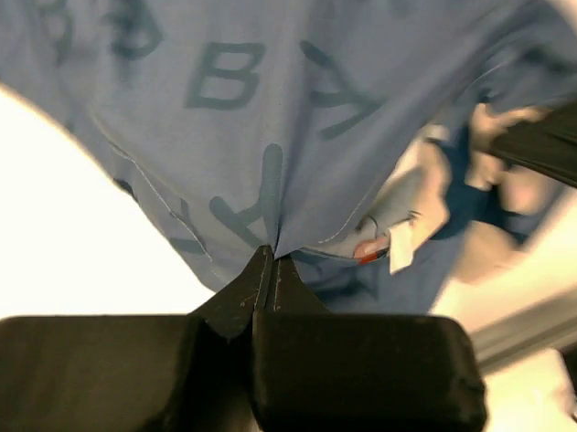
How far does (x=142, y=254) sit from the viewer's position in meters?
0.342

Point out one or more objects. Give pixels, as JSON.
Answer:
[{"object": "pillowcase", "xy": [243, 132]}]

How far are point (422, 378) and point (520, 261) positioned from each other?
43.1 centimetres

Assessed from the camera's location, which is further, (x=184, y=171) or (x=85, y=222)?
(x=85, y=222)

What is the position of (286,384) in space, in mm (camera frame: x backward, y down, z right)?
(-31, 14, 0)

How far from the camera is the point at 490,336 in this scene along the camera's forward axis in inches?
14.91

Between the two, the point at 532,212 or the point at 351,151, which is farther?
the point at 532,212

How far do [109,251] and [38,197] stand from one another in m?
0.084

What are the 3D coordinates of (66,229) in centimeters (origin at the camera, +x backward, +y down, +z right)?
(-33.7, 1.3, -21.0)

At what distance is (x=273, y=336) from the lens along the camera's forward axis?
34mm

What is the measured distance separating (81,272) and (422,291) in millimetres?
311

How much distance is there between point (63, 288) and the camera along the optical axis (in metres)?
0.333

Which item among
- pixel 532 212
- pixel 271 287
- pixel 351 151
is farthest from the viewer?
pixel 532 212

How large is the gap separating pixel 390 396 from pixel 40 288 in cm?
38.8

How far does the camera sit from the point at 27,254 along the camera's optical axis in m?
0.332

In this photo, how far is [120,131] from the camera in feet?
0.798

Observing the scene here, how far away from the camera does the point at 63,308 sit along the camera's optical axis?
1.088ft

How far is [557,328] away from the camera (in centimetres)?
38.9
